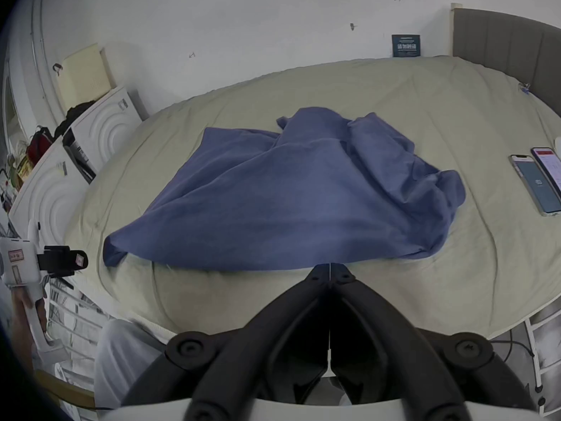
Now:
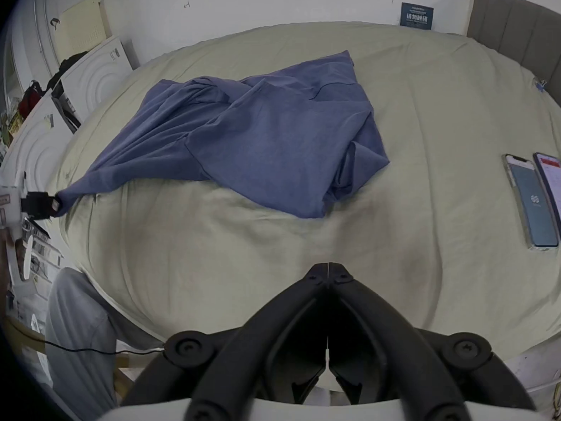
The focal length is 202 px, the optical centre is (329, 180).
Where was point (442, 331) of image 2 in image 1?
[506, 276]
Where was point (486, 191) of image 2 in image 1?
[504, 184]
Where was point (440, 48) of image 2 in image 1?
[438, 75]
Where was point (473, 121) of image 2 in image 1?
[482, 135]
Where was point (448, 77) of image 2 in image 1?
[453, 102]
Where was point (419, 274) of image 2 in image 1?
[481, 244]
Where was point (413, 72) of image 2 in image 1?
[427, 103]
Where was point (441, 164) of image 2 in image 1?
[471, 172]
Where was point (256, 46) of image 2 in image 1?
[280, 93]
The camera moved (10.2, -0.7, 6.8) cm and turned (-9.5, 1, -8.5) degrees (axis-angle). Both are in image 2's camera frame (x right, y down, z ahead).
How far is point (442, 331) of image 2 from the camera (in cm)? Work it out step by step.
Same point in image 1: (506, 276)
Lens distortion: too large to triangulate
Depth by eye ≈ 11.9 cm
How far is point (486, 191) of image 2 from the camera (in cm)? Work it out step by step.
Same point in image 1: (504, 184)
Lens distortion: too large to triangulate
Depth by eye ≈ 19.5 cm
